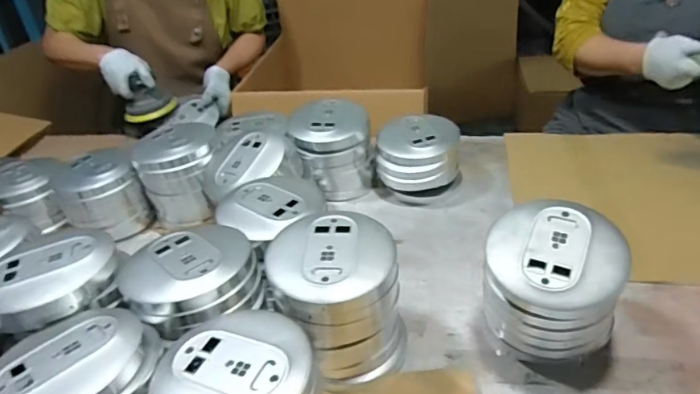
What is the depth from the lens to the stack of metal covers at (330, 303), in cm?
55.9
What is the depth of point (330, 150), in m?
0.810
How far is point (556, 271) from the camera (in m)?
0.481
